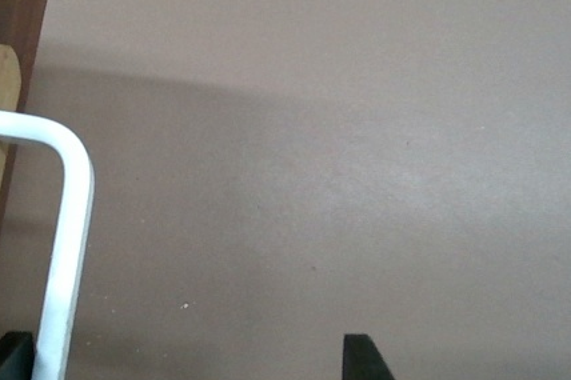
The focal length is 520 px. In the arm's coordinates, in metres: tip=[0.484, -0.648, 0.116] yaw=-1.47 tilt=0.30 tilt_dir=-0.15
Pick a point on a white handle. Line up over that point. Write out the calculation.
White handle: at (12, 127)
Where the gripper would land: (188, 322)
Gap right in the image ≈ -0.052 m
Gap up in the image ≈ 0.070 m
Image right, in the arm's axes = (cos(yaw), sin(yaw)) = (cos(-1.47), sin(-1.47)) = (0.101, -0.995)
Image up, in the arm's axes = (-sin(yaw), cos(yaw)) = (0.995, 0.101)
Move = gap right × image right + gap up × image up = -0.052 × (0.101, -0.995) + 0.070 × (0.995, 0.101) = (0.064, 0.059) m
Goal = tip + move = (0.484, -0.648) + (0.064, 0.059) = (0.548, -0.589) m
Length of the move = √(0.064² + 0.059²) = 0.087 m
Lined up before moving (within 0.02 m)? 0.087 ≥ 0.02, so no
